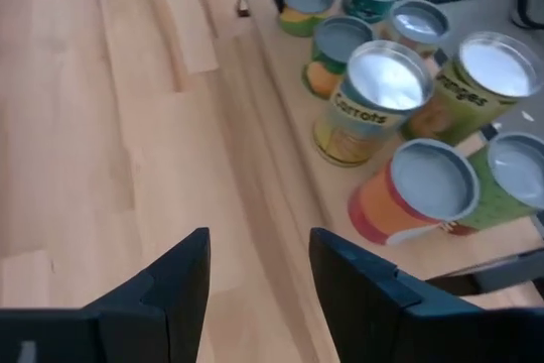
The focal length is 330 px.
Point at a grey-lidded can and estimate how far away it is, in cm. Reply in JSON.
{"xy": [384, 89], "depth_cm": 25.6}
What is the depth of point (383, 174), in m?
0.257
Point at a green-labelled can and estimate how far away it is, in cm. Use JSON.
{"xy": [514, 162], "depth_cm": 25.7}
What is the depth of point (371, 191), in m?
0.274
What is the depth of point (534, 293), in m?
0.345
